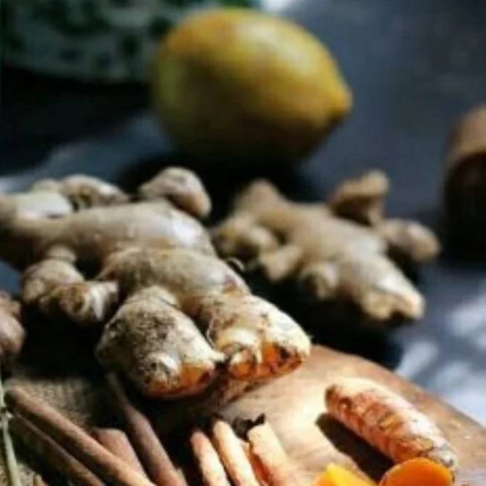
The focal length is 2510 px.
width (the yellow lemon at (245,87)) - 61 millimeters
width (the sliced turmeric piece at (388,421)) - 18 millimeters
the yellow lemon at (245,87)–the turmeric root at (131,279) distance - 184 millimeters
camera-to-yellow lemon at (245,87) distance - 999 millimeters
